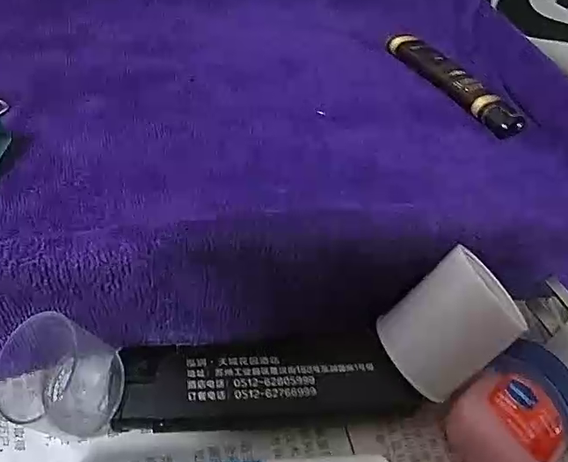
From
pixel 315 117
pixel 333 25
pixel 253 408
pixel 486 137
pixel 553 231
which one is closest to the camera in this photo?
pixel 253 408

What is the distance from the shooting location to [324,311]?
0.14 metres

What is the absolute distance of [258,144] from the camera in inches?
7.76

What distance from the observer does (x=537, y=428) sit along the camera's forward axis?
0.404ft

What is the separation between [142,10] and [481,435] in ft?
0.79

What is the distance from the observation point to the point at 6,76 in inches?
8.10

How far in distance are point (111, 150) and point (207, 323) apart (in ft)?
0.28

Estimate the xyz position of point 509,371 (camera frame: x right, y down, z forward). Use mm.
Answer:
(62, 35, 134)

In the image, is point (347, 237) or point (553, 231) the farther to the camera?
point (553, 231)

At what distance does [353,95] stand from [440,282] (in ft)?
0.41

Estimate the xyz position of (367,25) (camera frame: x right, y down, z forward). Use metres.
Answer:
(0.049, -0.115, 0.286)

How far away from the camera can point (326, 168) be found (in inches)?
7.67

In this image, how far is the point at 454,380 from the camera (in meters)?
0.13

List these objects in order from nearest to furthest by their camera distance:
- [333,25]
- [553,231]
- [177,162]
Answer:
[553,231] → [177,162] → [333,25]

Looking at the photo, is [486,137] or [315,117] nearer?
[315,117]

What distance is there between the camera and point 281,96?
0.22 metres

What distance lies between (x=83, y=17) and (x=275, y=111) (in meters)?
0.11

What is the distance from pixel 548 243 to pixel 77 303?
0.448 ft

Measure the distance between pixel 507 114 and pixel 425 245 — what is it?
14.0 cm

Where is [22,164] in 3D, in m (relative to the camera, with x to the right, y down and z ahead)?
(-0.088, -0.026, 0.171)

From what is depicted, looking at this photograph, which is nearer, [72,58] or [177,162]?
[177,162]

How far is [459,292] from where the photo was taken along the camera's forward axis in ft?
0.42

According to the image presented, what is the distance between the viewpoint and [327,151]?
202 millimetres
